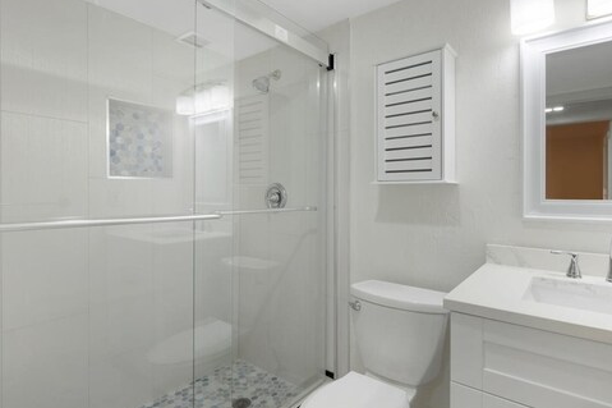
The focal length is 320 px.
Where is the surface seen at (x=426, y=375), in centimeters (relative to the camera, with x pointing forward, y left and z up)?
(129, -49, -69)

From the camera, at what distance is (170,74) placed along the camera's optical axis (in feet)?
4.62

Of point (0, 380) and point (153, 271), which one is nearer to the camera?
point (0, 380)

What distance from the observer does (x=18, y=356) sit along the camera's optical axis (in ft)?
3.97

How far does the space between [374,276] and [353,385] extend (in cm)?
58

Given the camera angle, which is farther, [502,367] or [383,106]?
[383,106]

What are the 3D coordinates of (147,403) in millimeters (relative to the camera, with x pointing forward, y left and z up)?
(1474, 683, -866)

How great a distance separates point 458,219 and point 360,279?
2.03 feet

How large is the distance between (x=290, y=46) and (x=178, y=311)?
1.41 meters

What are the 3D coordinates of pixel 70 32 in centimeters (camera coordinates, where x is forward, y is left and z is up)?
(118, 82, 60)

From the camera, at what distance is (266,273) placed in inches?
70.2

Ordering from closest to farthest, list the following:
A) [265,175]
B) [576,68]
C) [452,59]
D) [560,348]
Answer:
[560,348]
[576,68]
[452,59]
[265,175]

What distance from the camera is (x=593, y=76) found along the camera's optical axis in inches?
45.3

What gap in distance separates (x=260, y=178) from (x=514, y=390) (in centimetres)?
132

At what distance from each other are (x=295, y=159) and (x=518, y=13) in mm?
1178

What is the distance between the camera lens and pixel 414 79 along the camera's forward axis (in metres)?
1.40

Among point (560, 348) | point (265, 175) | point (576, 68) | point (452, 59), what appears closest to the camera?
point (560, 348)

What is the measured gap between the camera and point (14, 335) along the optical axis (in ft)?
3.94

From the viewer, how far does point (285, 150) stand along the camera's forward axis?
1.76 m

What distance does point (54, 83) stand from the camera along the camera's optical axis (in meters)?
1.17

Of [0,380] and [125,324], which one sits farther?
[125,324]

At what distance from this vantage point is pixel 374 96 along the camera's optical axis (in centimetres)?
153

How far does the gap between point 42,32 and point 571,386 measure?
1.87 metres
